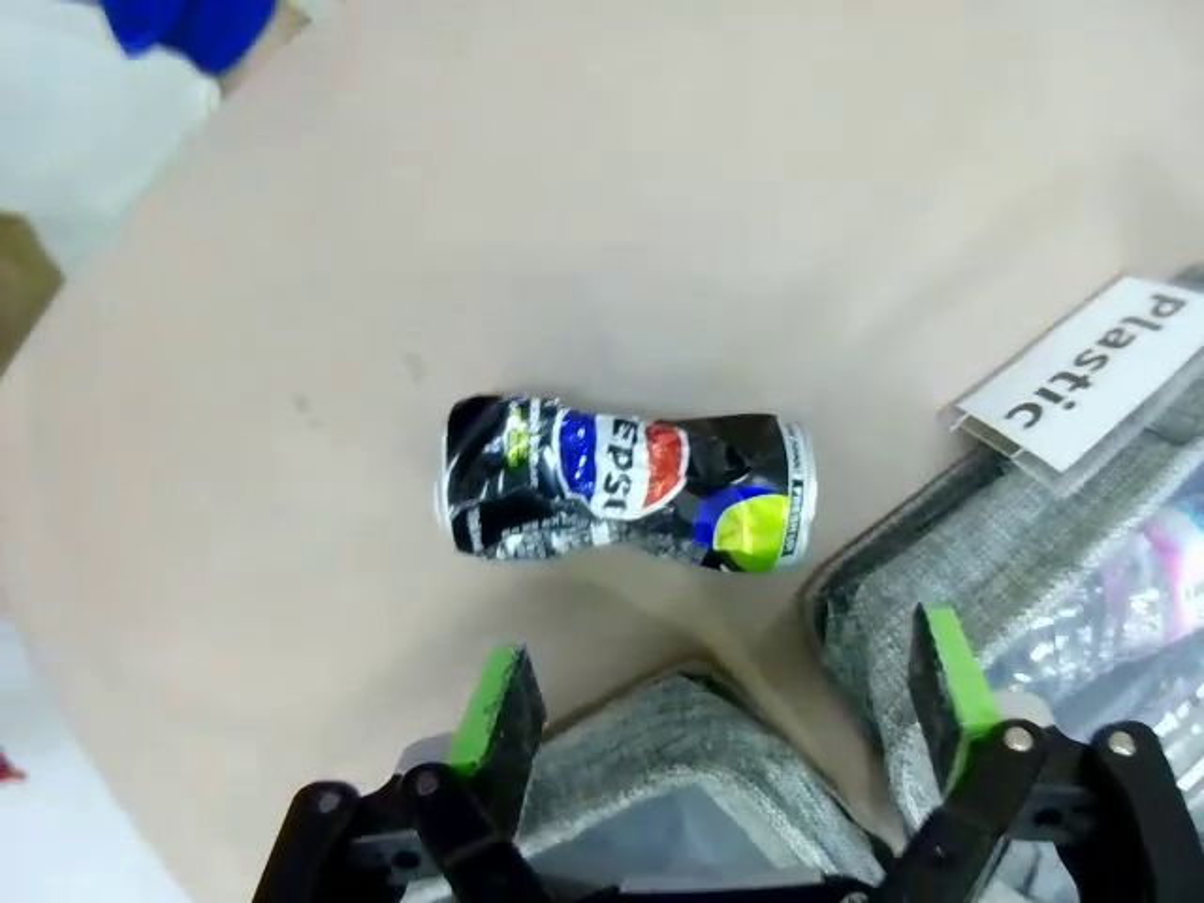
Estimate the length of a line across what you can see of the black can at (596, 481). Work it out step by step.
Physical span ≈ 12.5 cm
Edge pixels: (441, 474), (815, 493)
Span in pixels = sqrt((815 - 441)^2 + (493 - 474)^2) = 374 px
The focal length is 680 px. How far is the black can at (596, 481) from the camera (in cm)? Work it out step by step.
Distance from the camera = focal length * physical span / span in pixels = 680 * 12.5 / 374 = 22.7 cm
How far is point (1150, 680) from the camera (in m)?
0.231
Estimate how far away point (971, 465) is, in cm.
25.3
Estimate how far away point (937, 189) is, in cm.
25.0
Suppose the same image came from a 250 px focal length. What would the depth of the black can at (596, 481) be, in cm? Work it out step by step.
Distance from the camera = focal length * physical span / span in pixels = 250 * 12.5 / 374 = 8.4 cm
